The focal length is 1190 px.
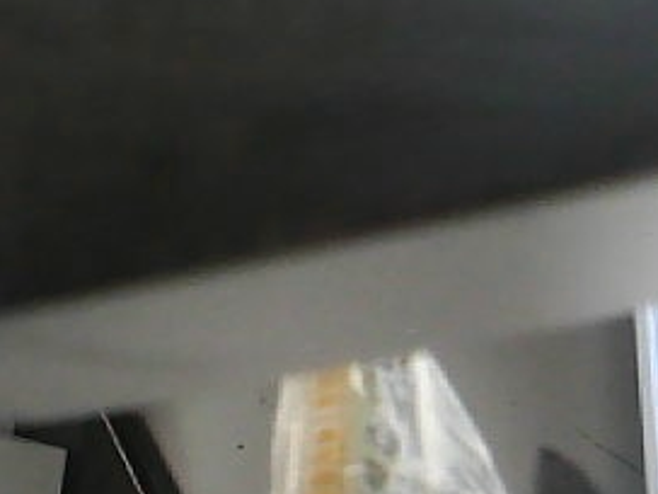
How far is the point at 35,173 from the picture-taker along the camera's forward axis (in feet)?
0.22

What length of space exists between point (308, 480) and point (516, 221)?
0.06 metres

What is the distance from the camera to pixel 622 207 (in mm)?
66

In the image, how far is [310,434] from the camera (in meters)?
0.13

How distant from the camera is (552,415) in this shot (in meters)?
1.17

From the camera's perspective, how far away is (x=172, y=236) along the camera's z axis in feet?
0.22

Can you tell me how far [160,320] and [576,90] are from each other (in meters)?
0.03

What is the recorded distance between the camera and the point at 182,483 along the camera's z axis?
113.7 cm

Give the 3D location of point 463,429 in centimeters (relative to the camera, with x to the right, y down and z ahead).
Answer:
(1.7, 2.2, 14.6)

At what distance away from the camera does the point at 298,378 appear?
13.6 cm

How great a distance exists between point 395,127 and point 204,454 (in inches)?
43.68

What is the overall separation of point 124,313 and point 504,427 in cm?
112.3

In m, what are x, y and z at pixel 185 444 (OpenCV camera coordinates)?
(-0.139, 0.191, 1.151)

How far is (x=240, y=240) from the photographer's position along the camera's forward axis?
0.216 ft

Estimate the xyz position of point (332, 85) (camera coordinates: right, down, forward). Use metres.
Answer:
(0.000, -0.009, 0.065)

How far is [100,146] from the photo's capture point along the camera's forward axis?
67mm
